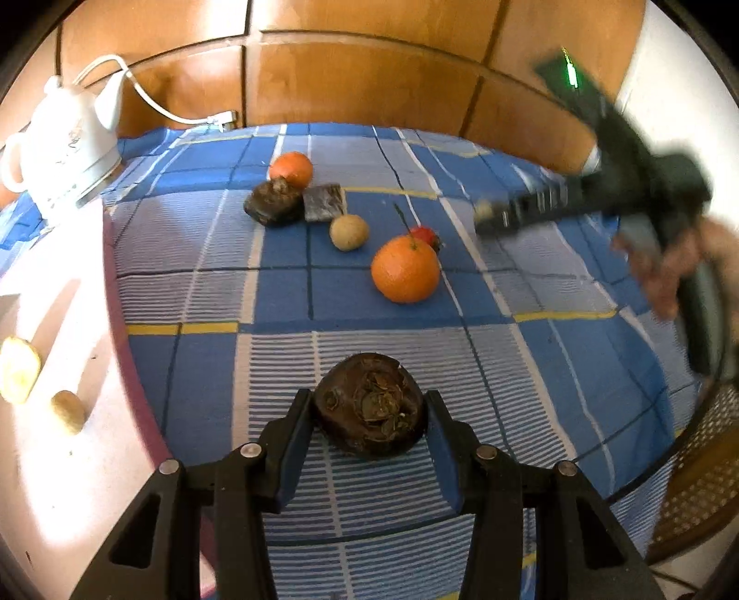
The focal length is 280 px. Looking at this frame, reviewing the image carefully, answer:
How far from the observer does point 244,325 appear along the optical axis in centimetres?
14.7

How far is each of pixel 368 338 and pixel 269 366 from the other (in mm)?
56

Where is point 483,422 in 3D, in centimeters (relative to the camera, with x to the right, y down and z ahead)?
(6.3, 5.4, 13.8)

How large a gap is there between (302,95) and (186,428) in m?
0.47

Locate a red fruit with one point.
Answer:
[427,236]

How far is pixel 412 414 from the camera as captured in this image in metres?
0.10

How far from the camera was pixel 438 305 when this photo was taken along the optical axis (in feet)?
0.60

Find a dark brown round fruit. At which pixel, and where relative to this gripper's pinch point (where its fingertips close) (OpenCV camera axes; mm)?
[371,409], offset (2, -3, -31)

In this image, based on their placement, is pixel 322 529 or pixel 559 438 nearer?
pixel 322 529

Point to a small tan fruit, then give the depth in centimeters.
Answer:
(349,232), 18.5 centimeters

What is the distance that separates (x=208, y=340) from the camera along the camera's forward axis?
0.451 ft

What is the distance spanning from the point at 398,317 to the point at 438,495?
0.336 ft

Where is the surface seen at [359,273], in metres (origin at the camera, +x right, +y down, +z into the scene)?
(-0.006, -0.033, 0.187)

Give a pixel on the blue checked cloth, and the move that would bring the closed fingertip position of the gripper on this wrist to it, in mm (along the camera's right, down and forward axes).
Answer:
(276, 294), offset (-54, -51, 34)

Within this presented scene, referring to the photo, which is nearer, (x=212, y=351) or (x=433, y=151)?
(x=212, y=351)

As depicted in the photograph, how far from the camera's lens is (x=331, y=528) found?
3.76 inches

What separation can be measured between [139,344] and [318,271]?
124 mm

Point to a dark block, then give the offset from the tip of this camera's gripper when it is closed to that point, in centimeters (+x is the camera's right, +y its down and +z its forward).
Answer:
(325, 202), offset (-2.9, -11.9, 5.6)

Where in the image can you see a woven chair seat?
[701,462]

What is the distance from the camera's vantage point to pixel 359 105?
0.36 metres

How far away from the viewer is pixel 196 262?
16.7 centimetres

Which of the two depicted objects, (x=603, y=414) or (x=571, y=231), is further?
(x=571, y=231)

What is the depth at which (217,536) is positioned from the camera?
4.1 centimetres
